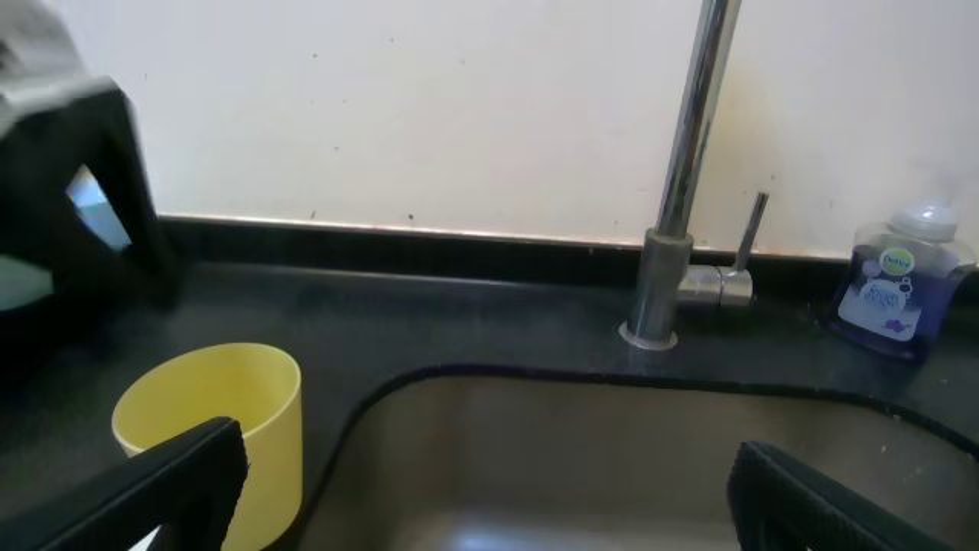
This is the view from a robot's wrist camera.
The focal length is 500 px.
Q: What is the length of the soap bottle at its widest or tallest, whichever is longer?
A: 12.5 cm
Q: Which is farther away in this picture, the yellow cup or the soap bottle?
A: The soap bottle
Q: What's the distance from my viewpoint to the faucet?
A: 39.4 cm
